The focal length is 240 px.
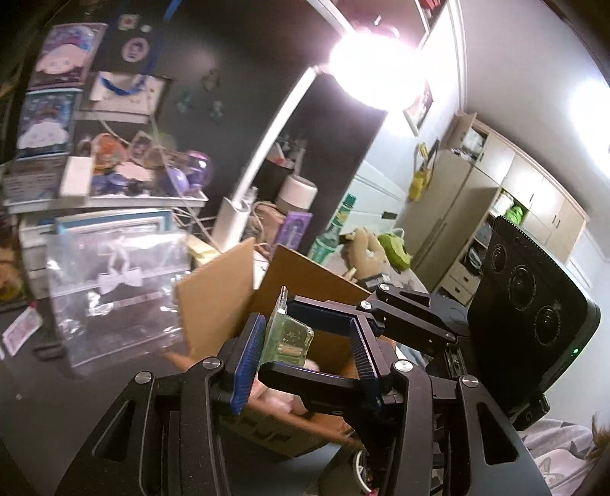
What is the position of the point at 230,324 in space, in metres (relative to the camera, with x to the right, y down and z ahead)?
(-0.086, 0.074, 0.256)

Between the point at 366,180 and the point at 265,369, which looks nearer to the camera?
the point at 265,369

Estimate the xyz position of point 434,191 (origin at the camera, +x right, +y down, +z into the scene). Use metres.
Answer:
(1.482, -0.782, 2.310)

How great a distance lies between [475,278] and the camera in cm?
222.5

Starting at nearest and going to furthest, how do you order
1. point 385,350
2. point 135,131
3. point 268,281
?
point 385,350 < point 268,281 < point 135,131

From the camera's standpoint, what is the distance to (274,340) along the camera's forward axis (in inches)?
4.09

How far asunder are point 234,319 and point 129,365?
0.532 ft

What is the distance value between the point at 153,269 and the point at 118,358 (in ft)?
0.446

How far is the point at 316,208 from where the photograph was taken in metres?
0.647

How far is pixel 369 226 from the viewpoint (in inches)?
53.27

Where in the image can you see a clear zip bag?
(114, 289)

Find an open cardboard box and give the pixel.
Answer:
(293, 289)

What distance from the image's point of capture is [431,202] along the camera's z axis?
92.64 inches

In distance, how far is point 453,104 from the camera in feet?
5.458

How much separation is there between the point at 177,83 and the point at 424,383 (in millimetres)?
538

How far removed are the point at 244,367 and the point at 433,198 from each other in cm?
280.6

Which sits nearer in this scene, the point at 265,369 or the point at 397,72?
the point at 265,369

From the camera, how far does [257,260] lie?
21.16 inches

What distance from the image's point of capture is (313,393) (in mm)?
87
